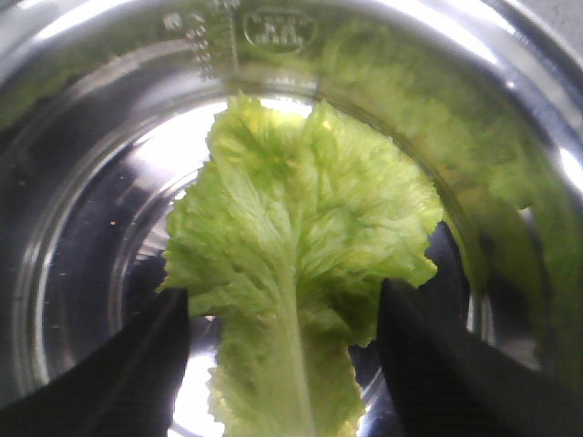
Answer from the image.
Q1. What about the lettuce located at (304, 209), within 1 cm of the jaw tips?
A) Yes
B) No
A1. B) No

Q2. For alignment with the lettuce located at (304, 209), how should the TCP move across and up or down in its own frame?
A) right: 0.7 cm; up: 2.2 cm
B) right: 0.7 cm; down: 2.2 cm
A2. A) right: 0.7 cm; up: 2.2 cm

